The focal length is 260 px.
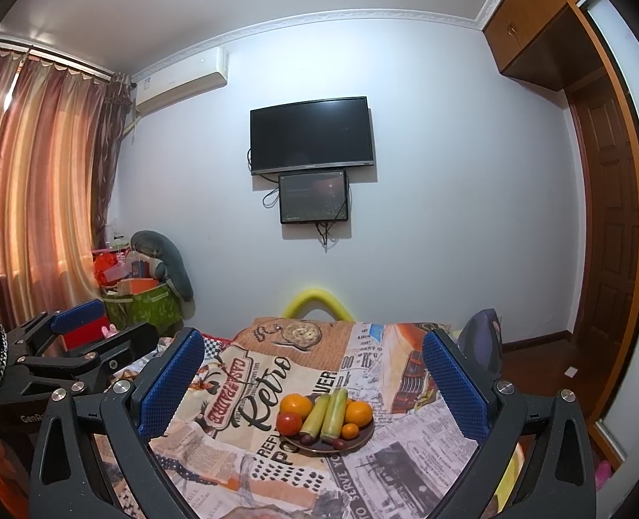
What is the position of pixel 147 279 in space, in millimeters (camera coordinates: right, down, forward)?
(-1121, 131, 1448)

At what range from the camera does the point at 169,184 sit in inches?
64.85

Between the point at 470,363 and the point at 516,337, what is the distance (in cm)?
203.4

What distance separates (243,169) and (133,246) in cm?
103.4

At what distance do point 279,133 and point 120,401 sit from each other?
1591mm

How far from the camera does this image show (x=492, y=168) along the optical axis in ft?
4.369

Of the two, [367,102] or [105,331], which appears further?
[367,102]

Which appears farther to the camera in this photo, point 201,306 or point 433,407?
point 201,306

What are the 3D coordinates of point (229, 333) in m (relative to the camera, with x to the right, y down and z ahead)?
(-0.637, 0.530, 1.745)

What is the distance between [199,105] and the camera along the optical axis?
153.3 centimetres

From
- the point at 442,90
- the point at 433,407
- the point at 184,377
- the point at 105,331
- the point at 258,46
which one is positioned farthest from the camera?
the point at 258,46

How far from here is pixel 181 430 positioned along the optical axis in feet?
1.281

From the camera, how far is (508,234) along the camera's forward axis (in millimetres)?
1379

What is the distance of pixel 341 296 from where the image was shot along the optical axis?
1.595 meters

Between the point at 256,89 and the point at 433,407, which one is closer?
the point at 433,407

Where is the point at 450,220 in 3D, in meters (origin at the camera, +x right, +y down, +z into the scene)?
(0.787, -0.233, 1.429)

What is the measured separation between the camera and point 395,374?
60.2cm

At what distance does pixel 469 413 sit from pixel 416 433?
44.8cm

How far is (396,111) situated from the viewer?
4.494 ft

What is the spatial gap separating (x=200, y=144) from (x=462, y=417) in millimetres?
1943

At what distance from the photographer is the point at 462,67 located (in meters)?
1.230

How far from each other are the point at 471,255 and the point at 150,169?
238.4 cm

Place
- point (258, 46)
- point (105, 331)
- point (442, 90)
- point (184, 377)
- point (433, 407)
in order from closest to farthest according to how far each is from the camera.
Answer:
point (184, 377) → point (433, 407) → point (105, 331) → point (442, 90) → point (258, 46)
